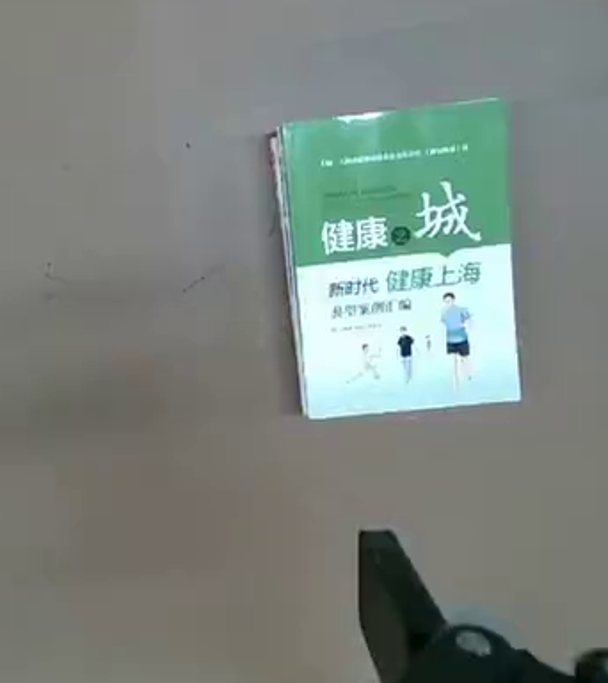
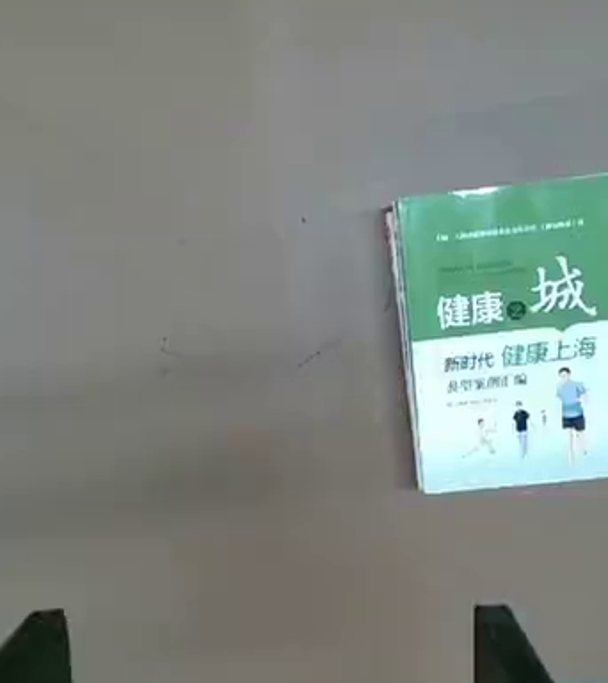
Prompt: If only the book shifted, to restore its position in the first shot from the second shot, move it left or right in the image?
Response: Left

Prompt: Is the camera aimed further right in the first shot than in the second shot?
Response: Yes

